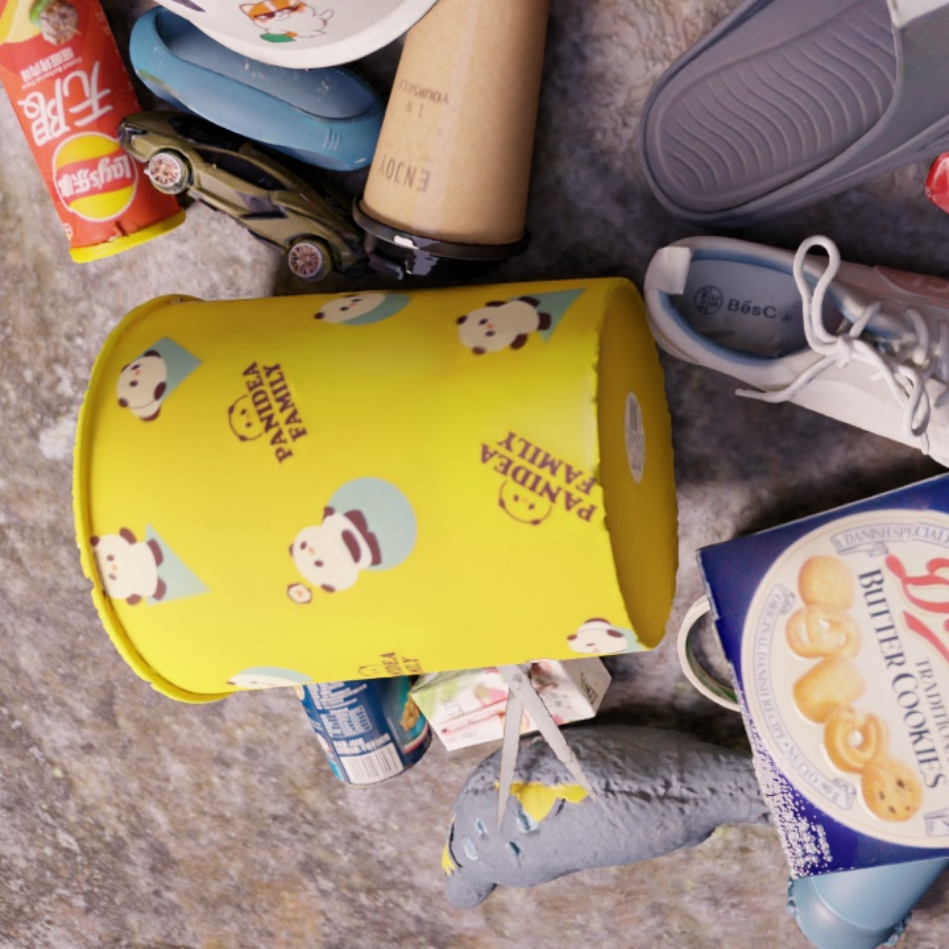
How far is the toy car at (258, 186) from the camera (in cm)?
65.4
